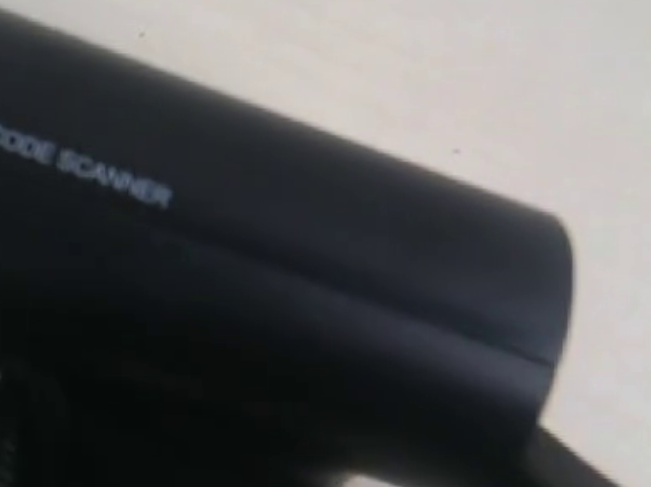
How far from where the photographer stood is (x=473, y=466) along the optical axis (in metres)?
0.094

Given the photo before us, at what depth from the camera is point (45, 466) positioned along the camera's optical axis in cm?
10.8

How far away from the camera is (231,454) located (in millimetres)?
103

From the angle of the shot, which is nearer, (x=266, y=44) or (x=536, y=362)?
(x=536, y=362)

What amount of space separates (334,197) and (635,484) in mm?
98

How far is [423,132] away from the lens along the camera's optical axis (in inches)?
6.50

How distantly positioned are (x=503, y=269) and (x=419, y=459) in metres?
0.023

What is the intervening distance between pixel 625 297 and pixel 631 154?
0.029 metres

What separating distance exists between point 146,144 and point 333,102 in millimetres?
79

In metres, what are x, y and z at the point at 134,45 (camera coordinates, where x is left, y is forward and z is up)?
(0.038, 0.158, 0.039)

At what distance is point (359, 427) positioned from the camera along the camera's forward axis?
9.4 cm

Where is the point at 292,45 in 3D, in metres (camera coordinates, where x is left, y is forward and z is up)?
(0.006, 0.164, 0.040)

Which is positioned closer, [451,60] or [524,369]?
[524,369]

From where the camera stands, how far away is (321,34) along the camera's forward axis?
0.165 meters

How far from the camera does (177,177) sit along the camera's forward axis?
89 millimetres

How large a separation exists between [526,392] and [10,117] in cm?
6.3

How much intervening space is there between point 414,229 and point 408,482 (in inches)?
1.18

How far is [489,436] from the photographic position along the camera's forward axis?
9.3cm

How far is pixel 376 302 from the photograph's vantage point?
0.300ft

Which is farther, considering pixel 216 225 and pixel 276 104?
pixel 276 104

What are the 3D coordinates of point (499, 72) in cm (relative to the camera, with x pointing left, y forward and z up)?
(-3.5, 17.0, 3.5)
